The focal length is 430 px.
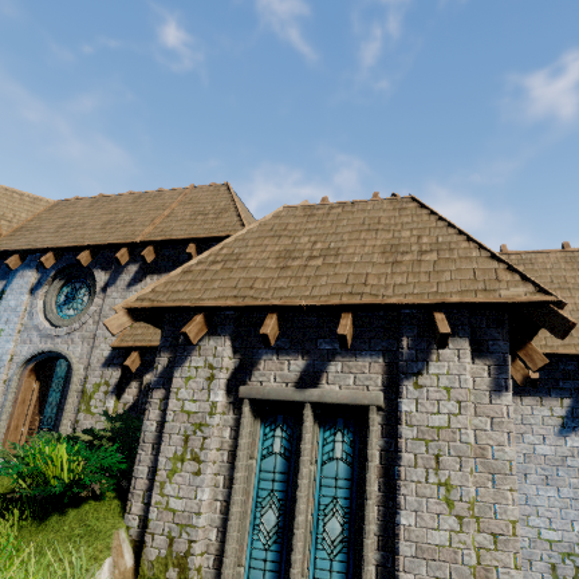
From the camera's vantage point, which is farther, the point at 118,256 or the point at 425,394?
the point at 118,256

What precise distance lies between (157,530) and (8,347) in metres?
9.12

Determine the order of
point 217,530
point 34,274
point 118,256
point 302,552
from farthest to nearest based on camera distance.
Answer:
point 34,274
point 118,256
point 217,530
point 302,552

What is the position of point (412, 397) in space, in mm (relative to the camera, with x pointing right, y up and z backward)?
(1783, -1568, -6009)

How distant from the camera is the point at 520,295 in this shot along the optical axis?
19.2 feet

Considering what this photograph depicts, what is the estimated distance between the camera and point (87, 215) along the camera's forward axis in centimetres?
1520

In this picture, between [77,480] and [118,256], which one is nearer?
[77,480]

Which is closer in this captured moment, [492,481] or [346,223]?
[492,481]

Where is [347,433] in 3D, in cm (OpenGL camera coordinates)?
(91, -224, -644)

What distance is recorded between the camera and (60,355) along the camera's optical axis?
40.8 feet

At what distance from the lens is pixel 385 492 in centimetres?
584

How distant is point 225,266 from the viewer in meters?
8.37

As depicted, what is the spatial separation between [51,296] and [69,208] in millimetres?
4251

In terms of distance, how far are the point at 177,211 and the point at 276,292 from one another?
771 cm

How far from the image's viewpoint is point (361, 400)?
6290mm

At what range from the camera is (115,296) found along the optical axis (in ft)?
40.7

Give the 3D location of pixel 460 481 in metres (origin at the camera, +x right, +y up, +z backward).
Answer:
(2.28, -2.56, -5.41)

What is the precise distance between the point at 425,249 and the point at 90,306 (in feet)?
32.2

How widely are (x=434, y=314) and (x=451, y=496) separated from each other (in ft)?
8.13

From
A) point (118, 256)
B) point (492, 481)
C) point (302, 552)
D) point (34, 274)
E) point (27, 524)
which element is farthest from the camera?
point (34, 274)

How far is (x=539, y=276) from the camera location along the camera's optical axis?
10.00m

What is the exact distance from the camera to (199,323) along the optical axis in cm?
728

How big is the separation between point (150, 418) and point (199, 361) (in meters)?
1.34
